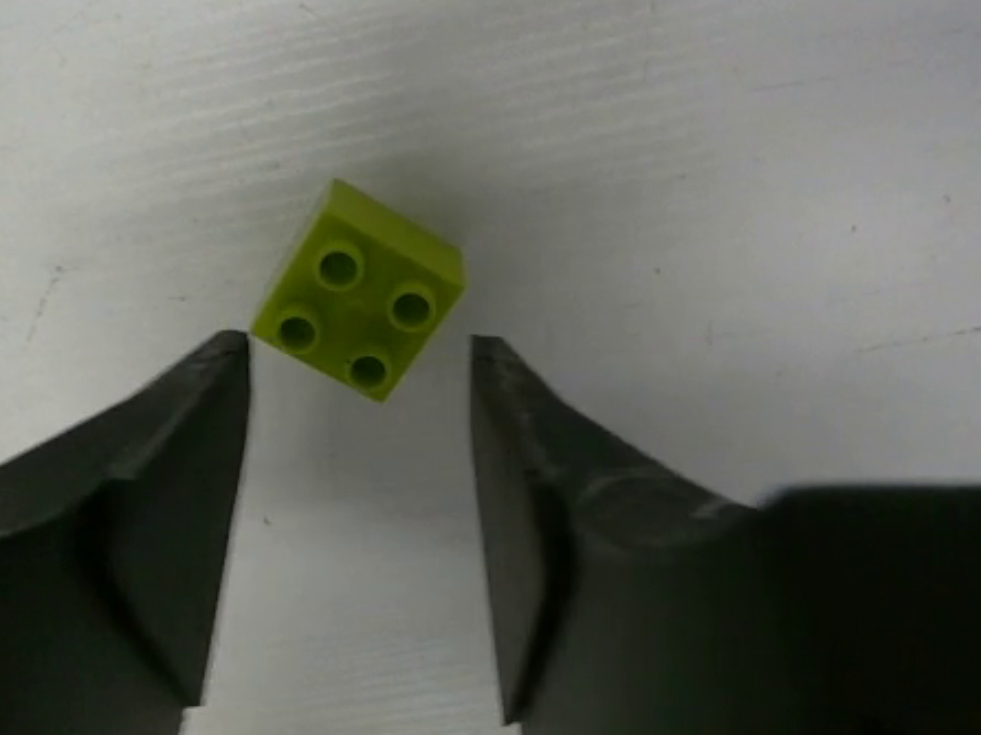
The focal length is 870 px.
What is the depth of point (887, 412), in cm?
19.5
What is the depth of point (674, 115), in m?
0.170
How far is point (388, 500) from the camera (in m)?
0.208
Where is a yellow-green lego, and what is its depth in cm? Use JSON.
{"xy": [368, 282], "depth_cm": 16.6}
